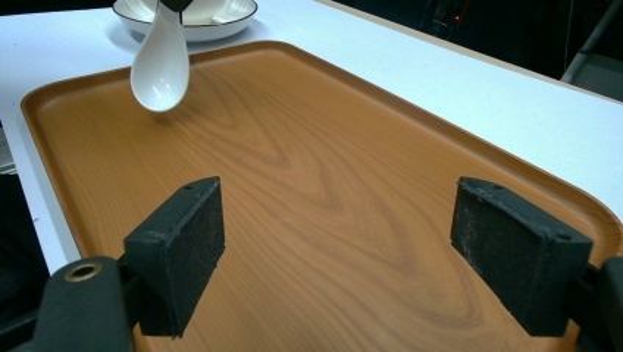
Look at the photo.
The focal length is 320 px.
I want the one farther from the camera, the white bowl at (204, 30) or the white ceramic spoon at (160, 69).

I'd go with the white bowl.

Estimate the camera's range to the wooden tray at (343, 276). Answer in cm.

Somewhere near 16.1 cm.

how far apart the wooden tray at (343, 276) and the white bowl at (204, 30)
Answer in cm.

Straight line: 32.8 cm.

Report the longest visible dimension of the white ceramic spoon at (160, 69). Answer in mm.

Roughly 68 mm at its longest.

